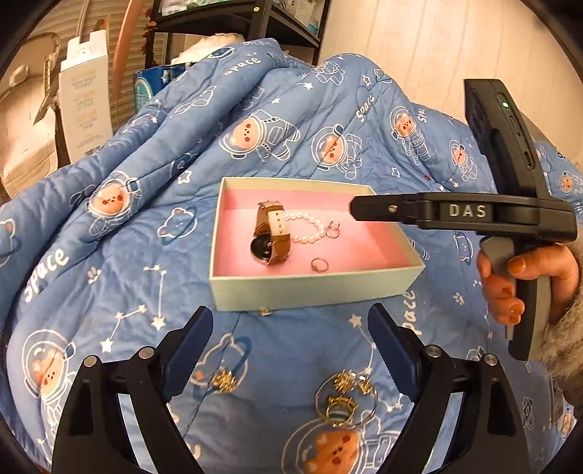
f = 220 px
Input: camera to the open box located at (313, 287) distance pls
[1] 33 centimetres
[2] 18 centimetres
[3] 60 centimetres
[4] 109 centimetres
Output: 2
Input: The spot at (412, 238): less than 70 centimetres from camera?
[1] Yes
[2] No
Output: 1
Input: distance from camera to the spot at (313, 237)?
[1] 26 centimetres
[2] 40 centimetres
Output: 1
